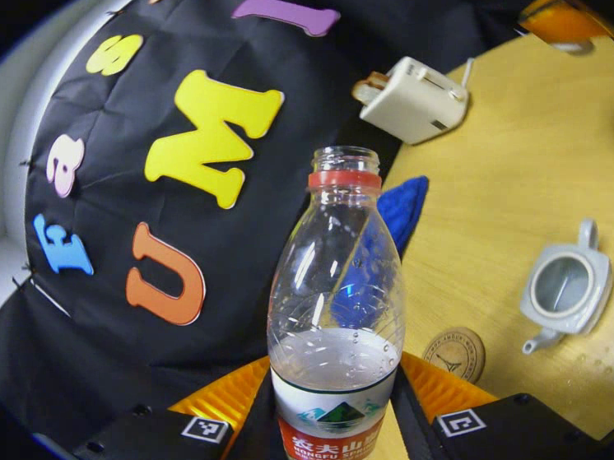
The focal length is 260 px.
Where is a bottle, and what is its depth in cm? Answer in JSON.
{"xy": [337, 304], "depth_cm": 9.0}
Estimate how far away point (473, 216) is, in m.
0.32
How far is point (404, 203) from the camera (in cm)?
46.4
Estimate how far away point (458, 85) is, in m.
0.38
